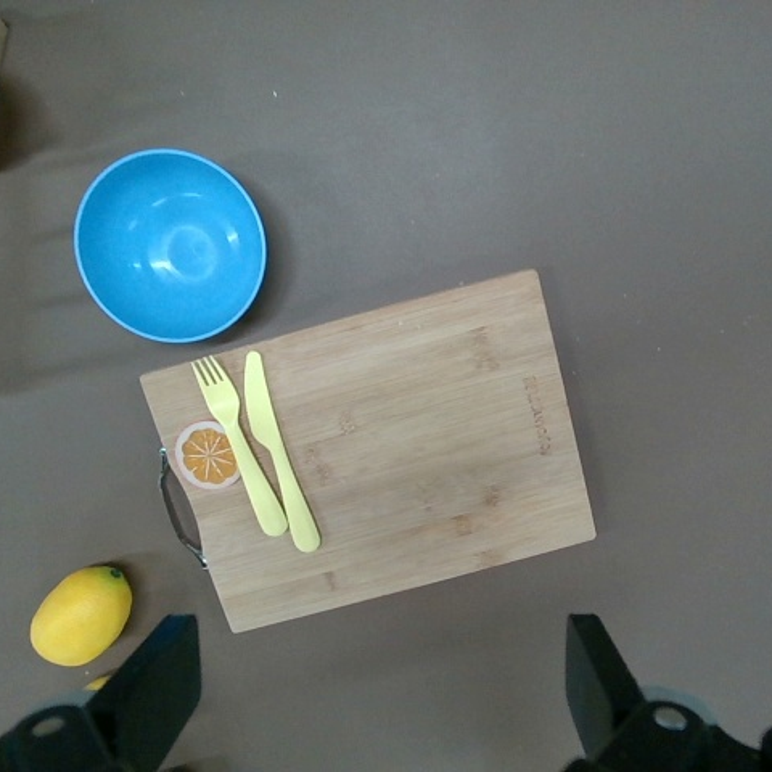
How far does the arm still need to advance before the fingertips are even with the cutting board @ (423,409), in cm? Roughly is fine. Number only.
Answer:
35
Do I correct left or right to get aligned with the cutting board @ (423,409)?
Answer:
right
